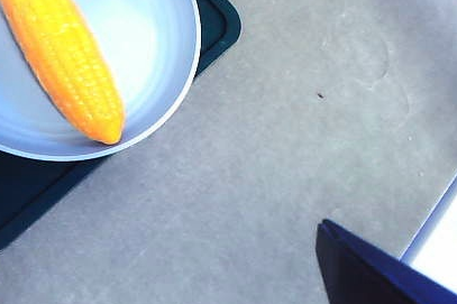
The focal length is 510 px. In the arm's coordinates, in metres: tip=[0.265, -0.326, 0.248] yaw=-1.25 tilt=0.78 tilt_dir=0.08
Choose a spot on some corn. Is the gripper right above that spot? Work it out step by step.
Corn: pixel (58, 43)
Spot straight below the gripper: (78, 292)
Offset right in the picture ≈ -0.025 m
Offset up in the picture ≈ 0.147 m
Picture right, in the arm's axes = (cos(yaw), sin(yaw)) = (cos(-1.25), sin(-1.25)) = (0.315, -0.949)
Picture up, in the arm's axes = (-sin(yaw), cos(yaw)) = (0.949, 0.315)
Move = offset right × picture right + offset up × picture up = -0.025 × (0.315, -0.949) + 0.147 × (0.949, 0.315) = (0.132, 0.070) m
New position = tip + move = (0.265, -0.326) + (0.132, 0.070) = (0.397, -0.256) m
Distance to move = √(0.132² + 0.070²) = 0.149 m
Lined up (within 0.02 m)? 0.149 ≥ 0.02, so no
